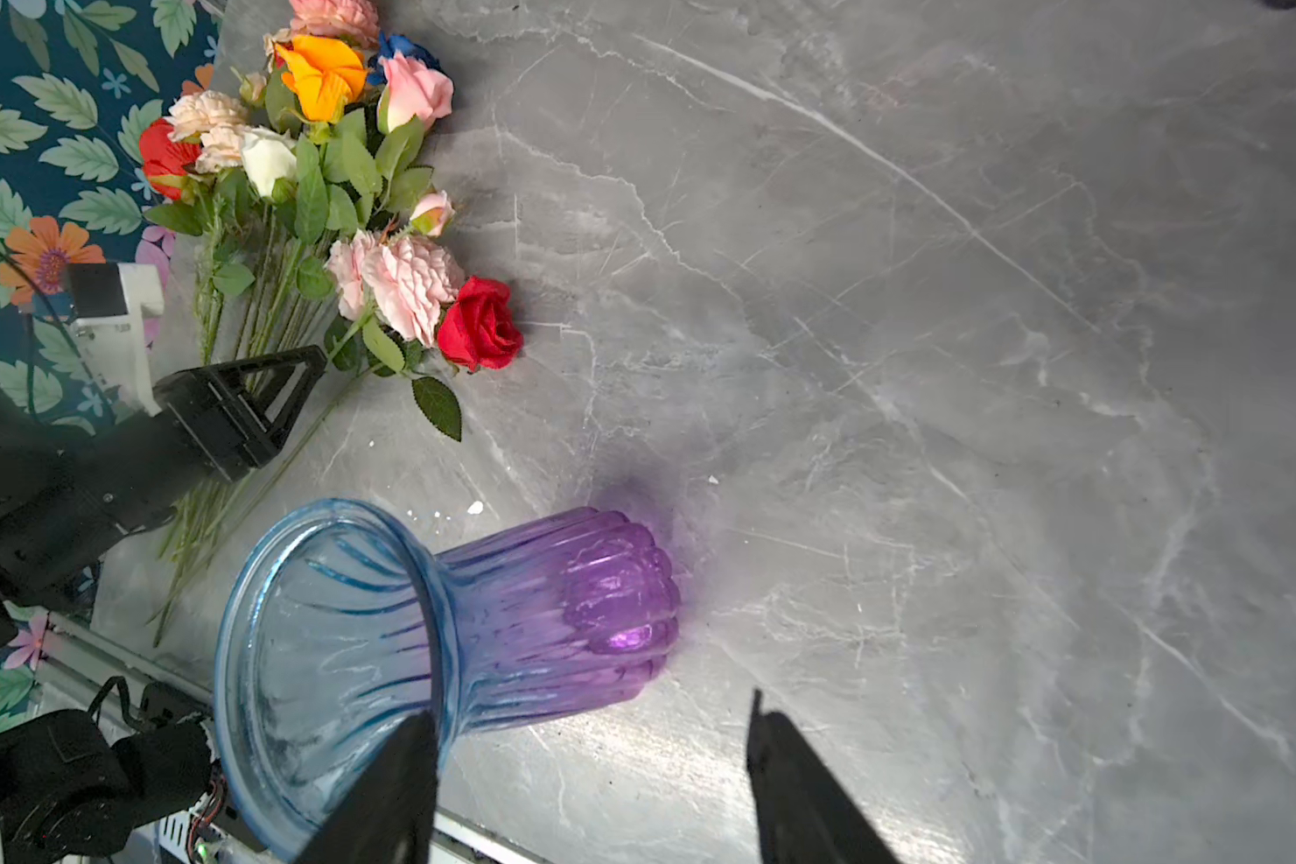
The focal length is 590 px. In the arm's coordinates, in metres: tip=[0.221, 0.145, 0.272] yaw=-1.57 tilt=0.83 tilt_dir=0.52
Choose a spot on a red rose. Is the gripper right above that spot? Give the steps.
Red rose: at (477, 331)
Going straight down, the gripper lands at: (813, 608)
Offset right in the picture ~ -0.197 m
Offset up in the picture ~ 0.168 m
Picture right, in the arm's axes = (cos(yaw), sin(yaw)) = (cos(-1.57), sin(-1.57)) = (0.001, -1.000)
Picture up, in the arm's axes = (-sin(yaw), cos(yaw)) = (1.000, 0.001)
Move = offset right * picture right + offset up * picture up = -0.197 * (0.001, -1.000) + 0.168 * (1.000, 0.001) = (0.168, 0.197) m
New position = tip + move = (0.221, 0.145) + (0.168, 0.197) = (0.389, 0.342) m
Distance to move = sqrt(0.168**2 + 0.197**2) = 0.259 m
Lined up (within 0.02 m)? 0.259 >= 0.02, so no
